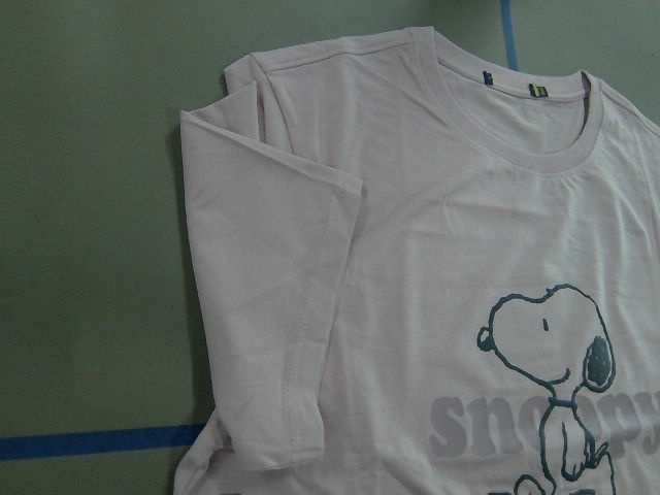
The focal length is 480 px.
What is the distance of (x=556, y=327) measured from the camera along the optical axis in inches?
13.60

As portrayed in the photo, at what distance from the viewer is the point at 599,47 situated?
450 mm

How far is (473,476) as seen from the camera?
29.3 centimetres

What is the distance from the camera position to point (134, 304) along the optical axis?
25.1cm

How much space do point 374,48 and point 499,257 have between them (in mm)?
177

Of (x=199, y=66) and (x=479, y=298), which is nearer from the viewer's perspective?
(x=199, y=66)

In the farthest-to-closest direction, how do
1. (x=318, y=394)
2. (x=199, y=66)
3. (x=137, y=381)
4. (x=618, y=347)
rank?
(x=618, y=347), (x=199, y=66), (x=318, y=394), (x=137, y=381)

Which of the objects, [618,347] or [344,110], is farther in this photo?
[618,347]

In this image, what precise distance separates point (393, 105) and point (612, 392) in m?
0.262

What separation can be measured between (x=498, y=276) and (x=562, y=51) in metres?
0.235

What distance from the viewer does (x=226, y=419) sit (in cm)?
24.3

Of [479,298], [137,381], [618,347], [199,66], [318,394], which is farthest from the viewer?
[618,347]

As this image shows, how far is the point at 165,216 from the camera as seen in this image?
268 mm

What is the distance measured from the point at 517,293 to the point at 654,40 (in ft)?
1.142

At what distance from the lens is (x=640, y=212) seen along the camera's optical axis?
1.347 ft

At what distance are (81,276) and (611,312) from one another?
366 millimetres

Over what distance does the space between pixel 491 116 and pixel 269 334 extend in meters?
0.247

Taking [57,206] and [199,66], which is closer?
[57,206]

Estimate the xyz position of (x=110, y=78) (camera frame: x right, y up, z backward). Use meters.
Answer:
(-0.127, 0.099, -0.276)

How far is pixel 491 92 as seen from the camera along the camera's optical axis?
383 millimetres

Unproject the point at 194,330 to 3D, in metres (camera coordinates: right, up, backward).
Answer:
(-0.073, -0.043, -0.258)

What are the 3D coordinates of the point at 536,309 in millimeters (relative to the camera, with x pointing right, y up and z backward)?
(148, -43, -343)

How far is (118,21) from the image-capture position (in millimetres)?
286
